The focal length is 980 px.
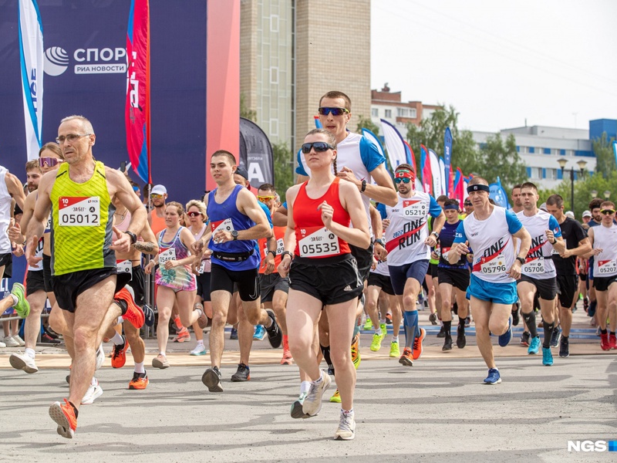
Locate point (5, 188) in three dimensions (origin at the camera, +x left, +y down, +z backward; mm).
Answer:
(2948, -416, -9502)

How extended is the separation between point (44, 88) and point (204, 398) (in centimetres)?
1199

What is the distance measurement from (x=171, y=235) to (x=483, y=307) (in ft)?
15.0

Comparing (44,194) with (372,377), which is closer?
(44,194)

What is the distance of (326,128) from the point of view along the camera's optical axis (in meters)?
8.49

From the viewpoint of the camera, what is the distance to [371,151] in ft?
27.0

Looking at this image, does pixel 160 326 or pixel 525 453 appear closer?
pixel 525 453

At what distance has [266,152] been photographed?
2320 centimetres

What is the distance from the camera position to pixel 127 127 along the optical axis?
15.5 meters

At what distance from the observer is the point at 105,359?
1265 centimetres

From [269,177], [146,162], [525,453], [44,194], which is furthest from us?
[269,177]

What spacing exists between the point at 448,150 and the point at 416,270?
21786 millimetres

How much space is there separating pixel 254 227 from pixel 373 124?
218 feet

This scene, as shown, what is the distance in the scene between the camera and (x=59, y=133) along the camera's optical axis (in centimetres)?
703

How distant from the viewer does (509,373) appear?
1090 cm

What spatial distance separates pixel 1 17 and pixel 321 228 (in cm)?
1434

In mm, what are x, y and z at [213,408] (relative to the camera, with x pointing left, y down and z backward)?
(766, 1423, -7875)

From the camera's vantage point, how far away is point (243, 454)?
5768 millimetres

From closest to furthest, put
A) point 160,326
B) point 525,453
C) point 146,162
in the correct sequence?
point 525,453
point 160,326
point 146,162

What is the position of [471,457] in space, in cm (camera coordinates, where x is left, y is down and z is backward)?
(-95, 132, -570)

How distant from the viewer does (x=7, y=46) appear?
19019mm

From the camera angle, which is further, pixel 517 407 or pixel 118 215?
pixel 118 215

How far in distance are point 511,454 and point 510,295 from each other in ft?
14.9
